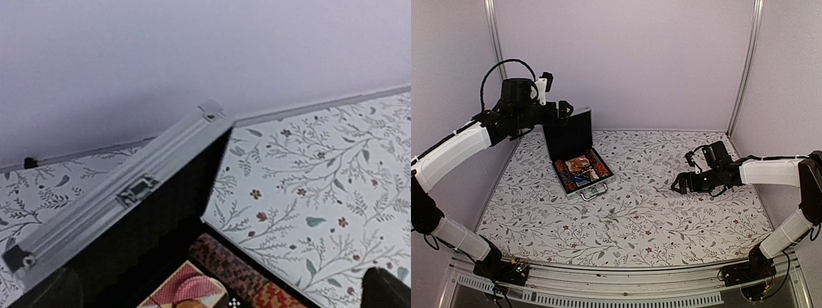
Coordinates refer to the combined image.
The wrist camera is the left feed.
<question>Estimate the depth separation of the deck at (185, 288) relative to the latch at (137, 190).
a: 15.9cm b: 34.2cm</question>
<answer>a</answer>
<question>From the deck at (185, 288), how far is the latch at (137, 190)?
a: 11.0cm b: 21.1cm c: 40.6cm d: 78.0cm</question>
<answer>b</answer>
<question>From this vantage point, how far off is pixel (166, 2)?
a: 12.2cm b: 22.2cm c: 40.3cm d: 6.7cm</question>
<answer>c</answer>
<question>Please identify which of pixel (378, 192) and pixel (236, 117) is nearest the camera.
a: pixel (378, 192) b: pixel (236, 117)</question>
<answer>a</answer>
